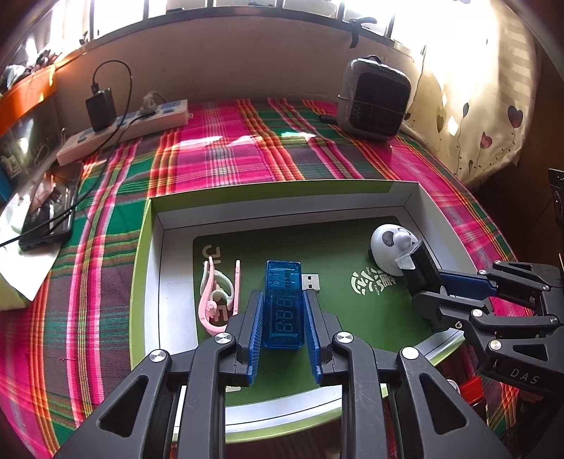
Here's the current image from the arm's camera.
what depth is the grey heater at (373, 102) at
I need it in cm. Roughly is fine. 26 cm.
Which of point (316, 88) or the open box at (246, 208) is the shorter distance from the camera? The open box at (246, 208).
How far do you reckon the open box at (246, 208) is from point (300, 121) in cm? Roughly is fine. 24 cm.
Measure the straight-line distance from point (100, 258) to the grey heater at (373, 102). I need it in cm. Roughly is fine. 39 cm.
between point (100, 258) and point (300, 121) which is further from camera Point (300, 121).
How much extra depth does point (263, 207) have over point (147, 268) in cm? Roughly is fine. 5 cm.
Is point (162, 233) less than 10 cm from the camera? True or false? False.
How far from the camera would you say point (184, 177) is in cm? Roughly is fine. 20 cm.
